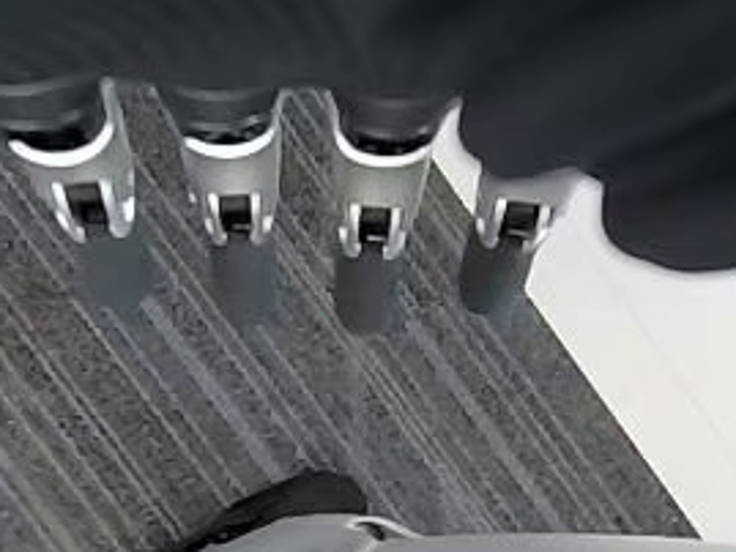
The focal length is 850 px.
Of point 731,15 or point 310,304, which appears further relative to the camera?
point 310,304

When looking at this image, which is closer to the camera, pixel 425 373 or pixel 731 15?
pixel 731 15

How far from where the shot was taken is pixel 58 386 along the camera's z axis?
1.917 feet

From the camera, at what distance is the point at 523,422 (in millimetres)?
661

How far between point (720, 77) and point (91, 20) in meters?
0.054

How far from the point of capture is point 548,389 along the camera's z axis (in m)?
0.674

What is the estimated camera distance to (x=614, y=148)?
0.250 ft

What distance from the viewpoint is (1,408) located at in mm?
574

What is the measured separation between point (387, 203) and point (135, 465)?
1.570 ft

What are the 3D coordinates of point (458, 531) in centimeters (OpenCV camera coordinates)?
(6.9, 19.3, 62.4)

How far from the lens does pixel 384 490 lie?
0.620 metres

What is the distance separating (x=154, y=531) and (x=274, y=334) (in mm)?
166

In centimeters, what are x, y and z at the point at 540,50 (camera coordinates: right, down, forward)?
(1.3, -1.7, 7.0)

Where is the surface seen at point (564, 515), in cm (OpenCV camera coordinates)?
(15.6, 18.8, 64.9)

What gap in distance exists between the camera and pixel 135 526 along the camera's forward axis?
57.3cm

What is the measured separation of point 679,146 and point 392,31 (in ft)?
0.085

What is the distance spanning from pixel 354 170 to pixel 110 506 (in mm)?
492

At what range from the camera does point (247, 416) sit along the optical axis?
0.610 meters

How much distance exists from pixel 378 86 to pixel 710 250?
3.5 centimetres

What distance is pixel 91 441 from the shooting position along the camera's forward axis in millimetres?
580
